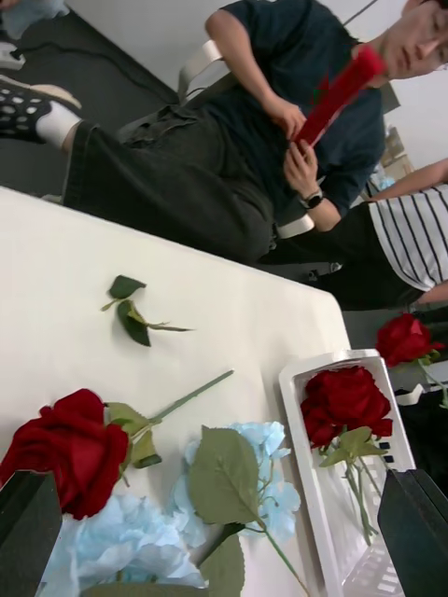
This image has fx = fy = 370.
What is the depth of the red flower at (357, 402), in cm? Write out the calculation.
True span ~ 13.2 cm
Opposite edges: (303, 411), (387, 398)
Apparent span = sqrt((387 - 303)**2 + (411 - 398)**2) = 85 px
Distance from the camera = focal length * true span / apparent span = 370 * 13.2 / 85 = 57.5 cm
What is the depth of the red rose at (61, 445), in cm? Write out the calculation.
True span ~ 7.6 cm
Opposite edges: (20, 428), (118, 469)
Apparent span = sqrt((118 - 20)**2 + (469 - 428)**2) = 106 px
Distance from the camera = focal length * true span / apparent span = 370 * 7.6 / 106 = 26.5 cm
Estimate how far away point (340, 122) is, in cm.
101.3
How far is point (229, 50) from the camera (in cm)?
90.1
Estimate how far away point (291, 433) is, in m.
0.552
